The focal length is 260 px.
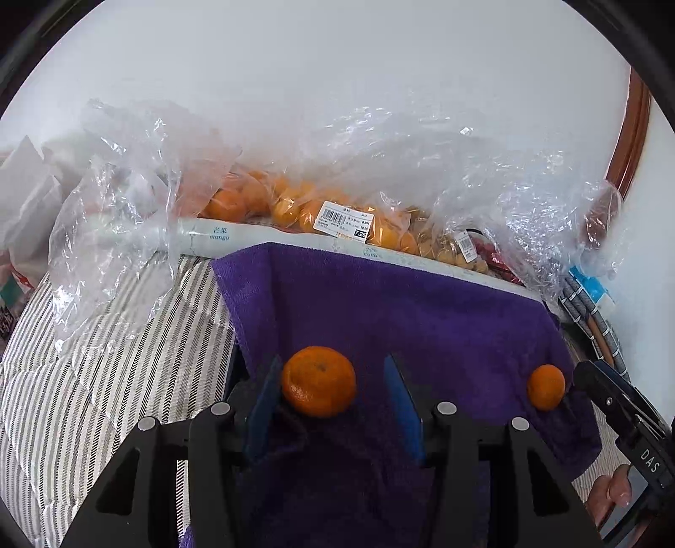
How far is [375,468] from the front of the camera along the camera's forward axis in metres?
0.122

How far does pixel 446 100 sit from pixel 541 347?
328mm

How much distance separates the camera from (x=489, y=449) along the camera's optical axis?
61mm

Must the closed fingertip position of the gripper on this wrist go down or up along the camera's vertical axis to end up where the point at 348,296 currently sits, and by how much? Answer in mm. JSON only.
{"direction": "up", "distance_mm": 32}

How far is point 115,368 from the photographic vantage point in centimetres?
12.3

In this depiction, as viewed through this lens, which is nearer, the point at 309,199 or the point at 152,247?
the point at 152,247

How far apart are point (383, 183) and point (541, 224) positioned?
22.8 cm

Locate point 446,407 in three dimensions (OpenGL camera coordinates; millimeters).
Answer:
(38, -39, -74)

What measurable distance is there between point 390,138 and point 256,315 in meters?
0.264

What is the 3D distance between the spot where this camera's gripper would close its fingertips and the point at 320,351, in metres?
0.012

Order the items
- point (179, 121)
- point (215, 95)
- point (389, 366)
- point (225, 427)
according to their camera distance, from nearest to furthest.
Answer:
1. point (225, 427)
2. point (389, 366)
3. point (179, 121)
4. point (215, 95)

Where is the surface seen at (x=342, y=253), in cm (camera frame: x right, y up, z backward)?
(0.8, 3.2, -20.9)

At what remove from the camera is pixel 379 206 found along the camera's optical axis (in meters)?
0.280

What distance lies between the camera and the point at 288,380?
0.422ft

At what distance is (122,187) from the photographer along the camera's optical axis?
144mm

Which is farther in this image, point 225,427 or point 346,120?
point 346,120

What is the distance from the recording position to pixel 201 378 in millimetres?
142

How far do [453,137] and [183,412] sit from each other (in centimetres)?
40.4

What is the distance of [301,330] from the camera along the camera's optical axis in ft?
0.578

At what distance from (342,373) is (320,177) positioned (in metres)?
0.232

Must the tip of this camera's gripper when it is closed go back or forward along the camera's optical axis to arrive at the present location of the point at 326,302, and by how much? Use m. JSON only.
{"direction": "forward", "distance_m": 0.063}

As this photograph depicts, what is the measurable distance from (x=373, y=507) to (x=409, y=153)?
350 millimetres

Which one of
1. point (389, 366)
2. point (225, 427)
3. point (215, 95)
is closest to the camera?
point (225, 427)

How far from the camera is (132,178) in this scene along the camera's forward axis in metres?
0.151

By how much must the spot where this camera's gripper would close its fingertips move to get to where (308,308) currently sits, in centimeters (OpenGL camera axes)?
(-1.8, 2.3, -5.6)

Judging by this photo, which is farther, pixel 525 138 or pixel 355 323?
pixel 525 138

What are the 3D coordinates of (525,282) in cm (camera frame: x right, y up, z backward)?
(24.8, 1.3, -26.7)
